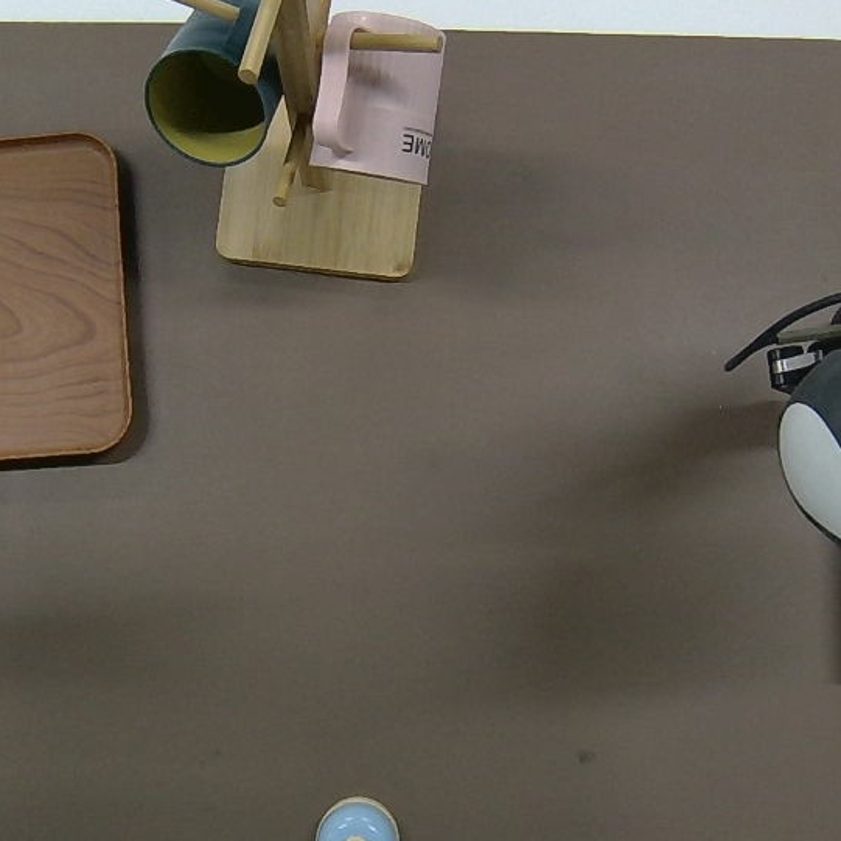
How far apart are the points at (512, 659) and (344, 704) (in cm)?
13.8
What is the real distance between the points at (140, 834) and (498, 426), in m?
0.430
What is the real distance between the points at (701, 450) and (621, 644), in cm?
16.9
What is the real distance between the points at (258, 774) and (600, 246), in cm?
51.2
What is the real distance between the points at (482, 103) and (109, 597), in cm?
51.1
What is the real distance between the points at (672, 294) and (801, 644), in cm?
30.2
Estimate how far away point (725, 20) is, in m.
0.890
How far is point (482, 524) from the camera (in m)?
0.850
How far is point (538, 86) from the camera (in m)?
0.883
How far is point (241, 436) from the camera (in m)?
0.857
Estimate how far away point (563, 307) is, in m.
0.870
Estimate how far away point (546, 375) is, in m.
0.861
